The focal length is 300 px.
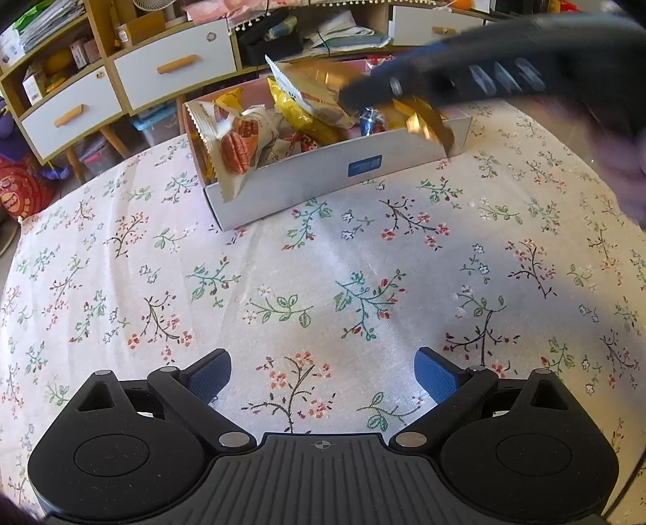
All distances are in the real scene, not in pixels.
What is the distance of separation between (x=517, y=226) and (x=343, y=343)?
179 mm

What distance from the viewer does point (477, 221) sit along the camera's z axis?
22.0 cm

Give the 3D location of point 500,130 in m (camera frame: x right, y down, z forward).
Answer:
(0.228, -0.192, 0.306)

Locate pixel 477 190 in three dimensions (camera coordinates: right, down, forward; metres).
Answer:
(0.140, -0.081, 0.241)

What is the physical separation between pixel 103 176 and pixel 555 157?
0.583 m

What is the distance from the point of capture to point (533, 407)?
0.202ft

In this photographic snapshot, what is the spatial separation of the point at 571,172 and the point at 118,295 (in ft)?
1.645

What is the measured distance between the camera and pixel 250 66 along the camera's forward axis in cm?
77.5

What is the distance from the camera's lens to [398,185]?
0.801ft

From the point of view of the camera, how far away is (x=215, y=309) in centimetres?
19.3

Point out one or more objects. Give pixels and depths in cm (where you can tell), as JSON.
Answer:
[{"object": "desk", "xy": [323, 263], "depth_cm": 20.6}, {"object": "white box", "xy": [323, 182], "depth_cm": 22.7}, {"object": "gold bar", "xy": [427, 121]}]

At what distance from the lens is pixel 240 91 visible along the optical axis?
27.7 centimetres

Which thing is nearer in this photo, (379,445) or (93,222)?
(379,445)

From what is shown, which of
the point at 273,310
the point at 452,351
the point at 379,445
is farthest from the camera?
the point at 273,310

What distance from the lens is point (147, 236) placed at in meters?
0.235

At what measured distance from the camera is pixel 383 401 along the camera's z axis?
0.155 m

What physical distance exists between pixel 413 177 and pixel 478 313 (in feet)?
0.446

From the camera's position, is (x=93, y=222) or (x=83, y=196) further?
(x=83, y=196)
